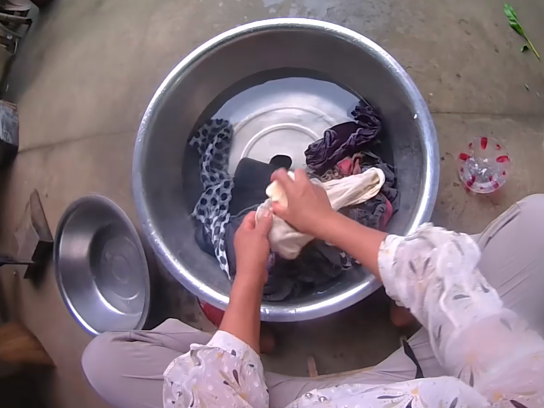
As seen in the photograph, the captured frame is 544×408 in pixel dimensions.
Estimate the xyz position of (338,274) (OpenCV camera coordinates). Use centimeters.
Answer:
(13.7, 15.2, 59.6)

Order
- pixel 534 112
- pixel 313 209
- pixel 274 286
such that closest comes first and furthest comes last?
pixel 313 209, pixel 274 286, pixel 534 112

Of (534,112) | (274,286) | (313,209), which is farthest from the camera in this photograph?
(534,112)

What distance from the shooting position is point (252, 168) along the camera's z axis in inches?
29.07

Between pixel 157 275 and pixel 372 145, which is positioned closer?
pixel 372 145

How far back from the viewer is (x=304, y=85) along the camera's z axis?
74.4 cm

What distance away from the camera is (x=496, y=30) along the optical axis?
680 mm

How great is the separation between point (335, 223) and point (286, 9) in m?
0.791

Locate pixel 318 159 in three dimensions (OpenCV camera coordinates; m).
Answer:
(0.107, -0.104, 0.671)

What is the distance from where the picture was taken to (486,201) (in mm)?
661

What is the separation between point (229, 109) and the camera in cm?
78.7

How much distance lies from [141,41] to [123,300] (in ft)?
3.014

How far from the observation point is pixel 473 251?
0.935ft

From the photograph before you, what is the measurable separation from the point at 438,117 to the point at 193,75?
0.678 metres

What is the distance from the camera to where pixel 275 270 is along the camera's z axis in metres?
0.591

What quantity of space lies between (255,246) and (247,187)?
11.86 inches

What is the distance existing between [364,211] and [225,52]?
49.3cm

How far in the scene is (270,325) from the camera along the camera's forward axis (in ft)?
2.222

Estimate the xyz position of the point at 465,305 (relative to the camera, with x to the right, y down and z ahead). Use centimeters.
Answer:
(19.5, 11.6, 24.5)

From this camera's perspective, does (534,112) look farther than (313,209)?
Yes

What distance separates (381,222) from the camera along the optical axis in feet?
2.006

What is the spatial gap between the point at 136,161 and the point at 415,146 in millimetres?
635
